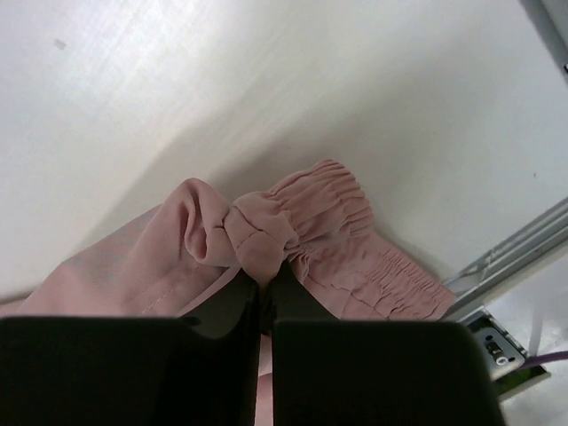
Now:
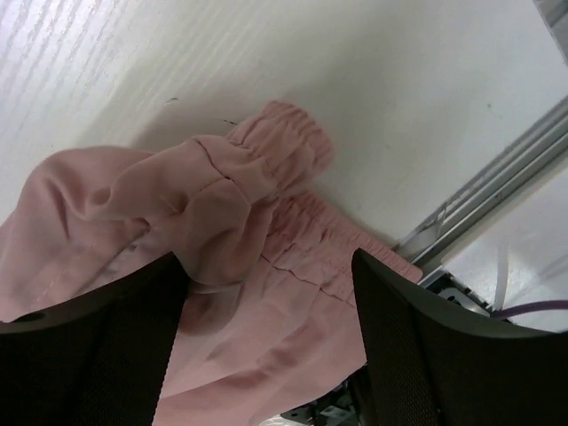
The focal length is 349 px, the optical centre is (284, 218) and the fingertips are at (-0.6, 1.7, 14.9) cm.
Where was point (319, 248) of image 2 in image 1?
[374, 274]
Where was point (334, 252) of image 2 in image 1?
[388, 279]
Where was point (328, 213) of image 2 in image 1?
[385, 246]
